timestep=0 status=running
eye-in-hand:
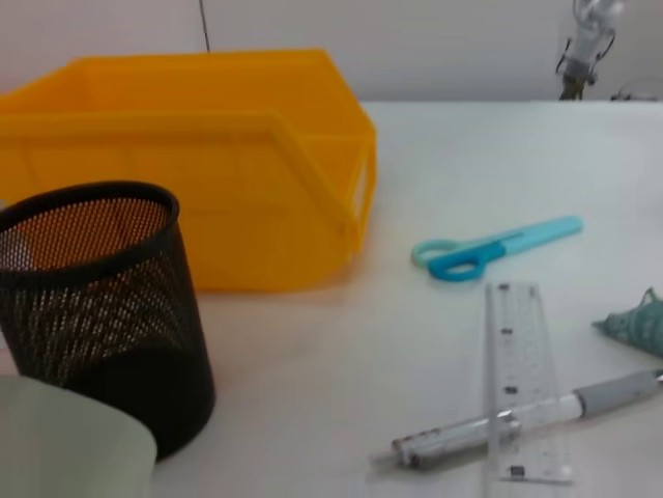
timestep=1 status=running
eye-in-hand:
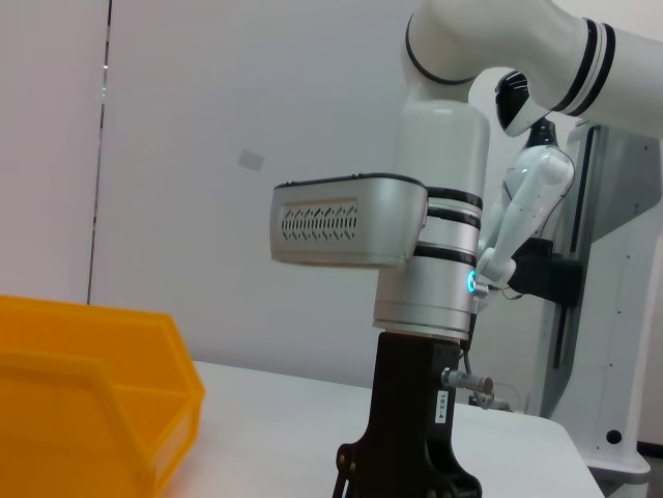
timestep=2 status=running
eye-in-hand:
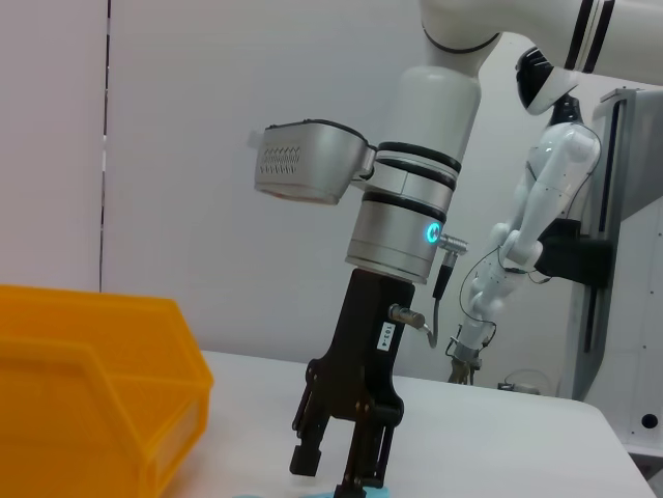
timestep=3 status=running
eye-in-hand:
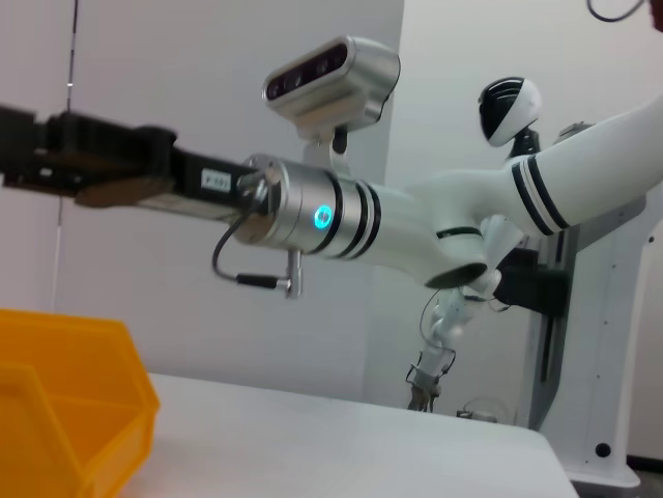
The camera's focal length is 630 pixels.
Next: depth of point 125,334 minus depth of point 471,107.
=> -194.5 centimetres.
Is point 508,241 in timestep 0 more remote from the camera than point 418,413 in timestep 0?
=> Yes.
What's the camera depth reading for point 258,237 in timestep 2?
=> 78.3 centimetres.
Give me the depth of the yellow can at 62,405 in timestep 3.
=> 47.2 centimetres.
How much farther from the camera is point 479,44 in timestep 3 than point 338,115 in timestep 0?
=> 196.8 centimetres.
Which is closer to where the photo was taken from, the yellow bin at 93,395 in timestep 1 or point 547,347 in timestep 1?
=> The yellow bin at 93,395 in timestep 1.
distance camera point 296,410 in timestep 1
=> 66.3 centimetres.
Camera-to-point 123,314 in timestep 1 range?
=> 50.5 centimetres.
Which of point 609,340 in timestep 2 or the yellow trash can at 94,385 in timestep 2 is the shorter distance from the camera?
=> The yellow trash can at 94,385 in timestep 2.
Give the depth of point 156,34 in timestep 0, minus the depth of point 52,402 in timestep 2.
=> 37.4 centimetres.
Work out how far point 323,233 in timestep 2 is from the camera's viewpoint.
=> 77.1 centimetres.
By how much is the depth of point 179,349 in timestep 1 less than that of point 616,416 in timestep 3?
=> 138.0 centimetres.
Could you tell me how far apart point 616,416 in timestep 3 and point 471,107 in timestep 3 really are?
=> 120.8 centimetres.
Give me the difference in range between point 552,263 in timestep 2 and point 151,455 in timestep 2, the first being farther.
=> 151.8 centimetres.
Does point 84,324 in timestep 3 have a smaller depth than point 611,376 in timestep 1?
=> Yes.
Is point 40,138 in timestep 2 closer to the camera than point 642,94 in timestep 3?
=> Yes.
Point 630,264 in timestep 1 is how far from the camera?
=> 185.7 centimetres.
